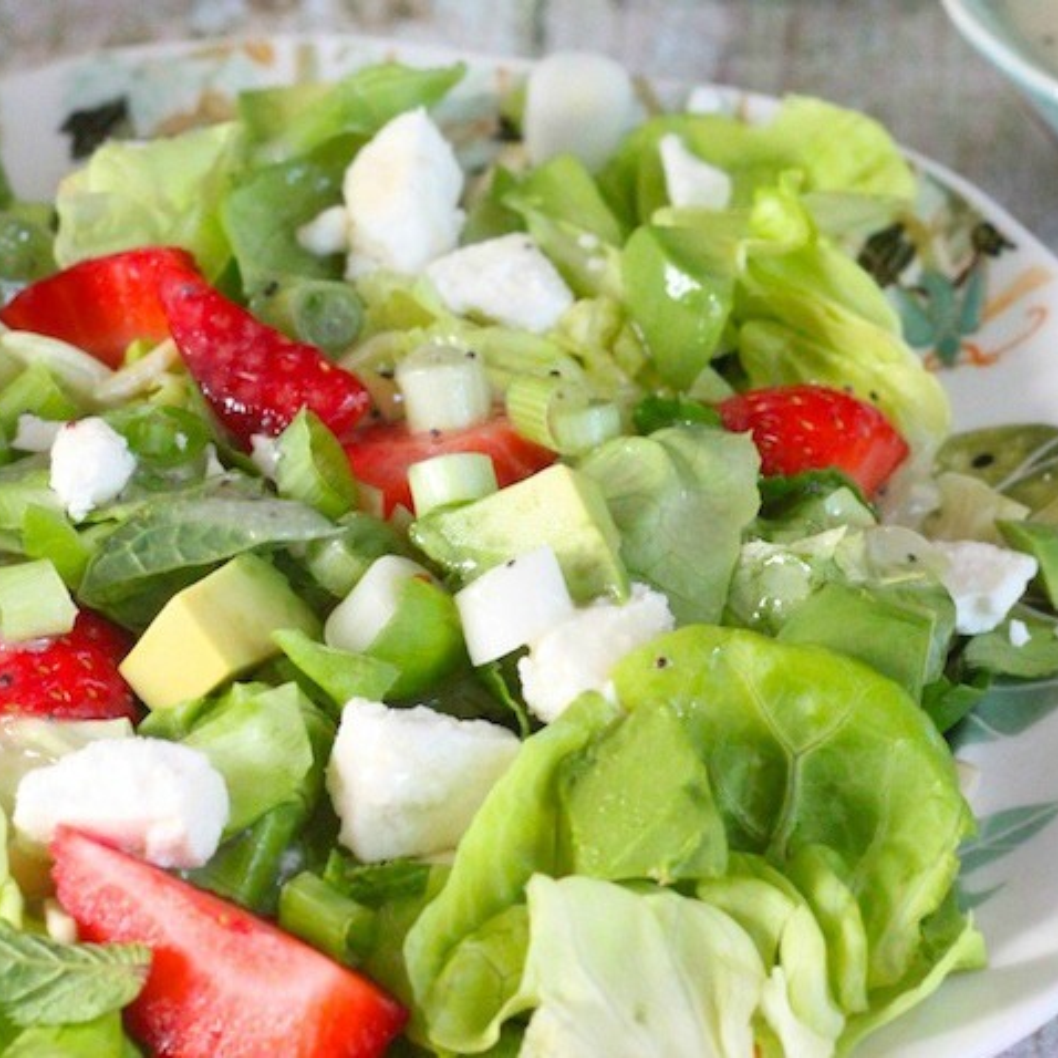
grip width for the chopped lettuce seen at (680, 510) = 2.2cm
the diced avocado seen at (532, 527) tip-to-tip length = 2.2cm
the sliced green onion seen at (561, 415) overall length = 1.4cm
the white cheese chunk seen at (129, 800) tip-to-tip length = 2.1cm
